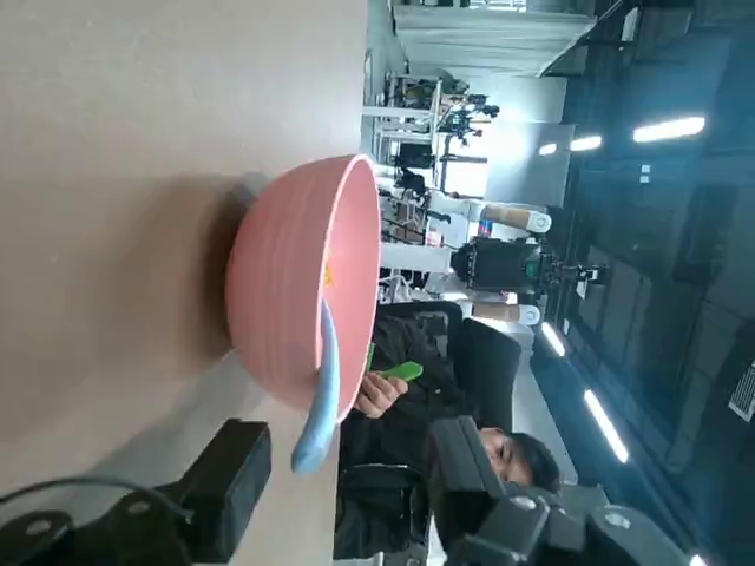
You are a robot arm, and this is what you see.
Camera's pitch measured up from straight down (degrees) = 83
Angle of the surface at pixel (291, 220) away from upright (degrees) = 22
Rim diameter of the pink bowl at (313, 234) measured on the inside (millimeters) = 129
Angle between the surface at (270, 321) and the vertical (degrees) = 21
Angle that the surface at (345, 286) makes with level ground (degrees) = 73
